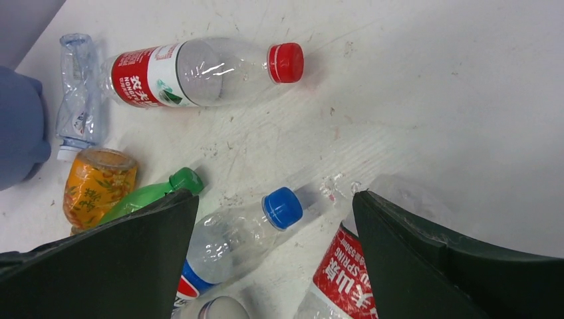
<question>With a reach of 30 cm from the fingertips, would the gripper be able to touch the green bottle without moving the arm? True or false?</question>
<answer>true</answer>
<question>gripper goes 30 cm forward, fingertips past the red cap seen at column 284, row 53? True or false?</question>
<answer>true</answer>
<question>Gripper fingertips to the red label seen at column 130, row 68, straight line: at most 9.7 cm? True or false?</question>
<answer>false</answer>
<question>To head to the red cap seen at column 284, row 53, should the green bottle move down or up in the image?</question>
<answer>up</answer>
